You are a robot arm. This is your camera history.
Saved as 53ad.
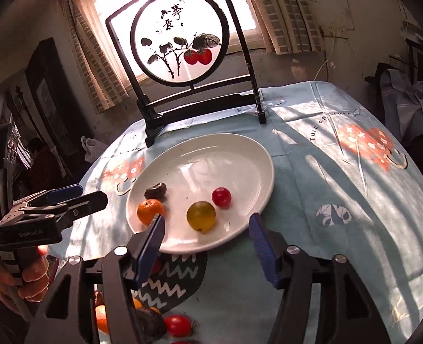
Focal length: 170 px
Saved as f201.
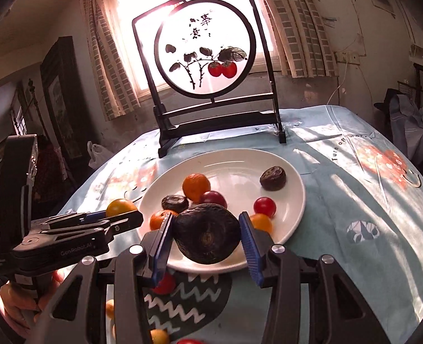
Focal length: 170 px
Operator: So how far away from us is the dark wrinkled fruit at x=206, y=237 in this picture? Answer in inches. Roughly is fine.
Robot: 4 inches
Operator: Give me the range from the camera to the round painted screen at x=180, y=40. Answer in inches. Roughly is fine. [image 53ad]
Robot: 14 inches
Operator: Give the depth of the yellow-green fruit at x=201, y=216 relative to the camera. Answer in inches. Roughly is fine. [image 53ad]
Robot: 8 inches
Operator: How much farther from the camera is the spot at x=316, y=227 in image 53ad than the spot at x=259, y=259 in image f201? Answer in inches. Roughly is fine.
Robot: 4 inches
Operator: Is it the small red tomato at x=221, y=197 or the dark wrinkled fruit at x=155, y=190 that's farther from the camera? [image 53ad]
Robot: The dark wrinkled fruit
